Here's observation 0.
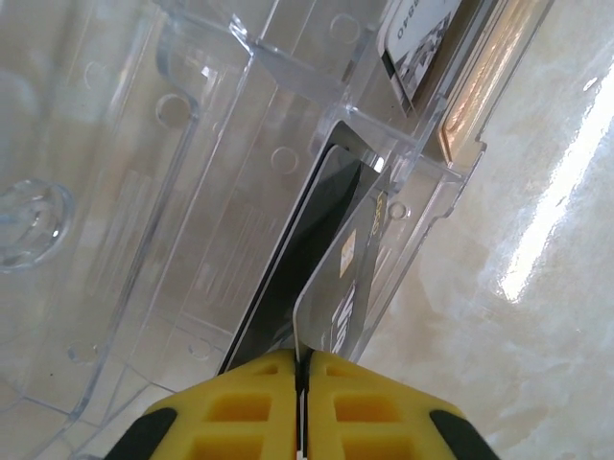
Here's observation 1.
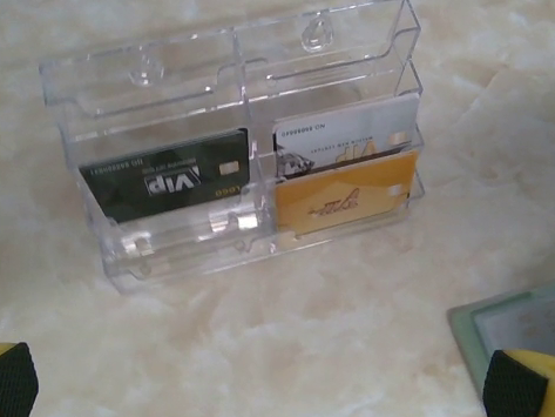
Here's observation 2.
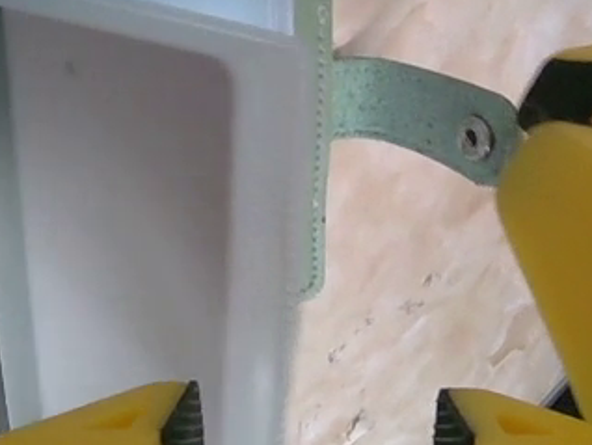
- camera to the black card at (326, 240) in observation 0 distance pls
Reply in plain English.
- Along the camera's viewing axis, the black card at (326, 240) in observation 0 is 3.5 inches out.
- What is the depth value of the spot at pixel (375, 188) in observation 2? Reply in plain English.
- Seen from the camera, the spot at pixel (375, 188) in observation 2 lies at a depth of 8.2 inches.
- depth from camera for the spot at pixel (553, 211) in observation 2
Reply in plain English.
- Seen from the camera, the spot at pixel (553, 211) in observation 2 lies at a depth of 3.9 inches.
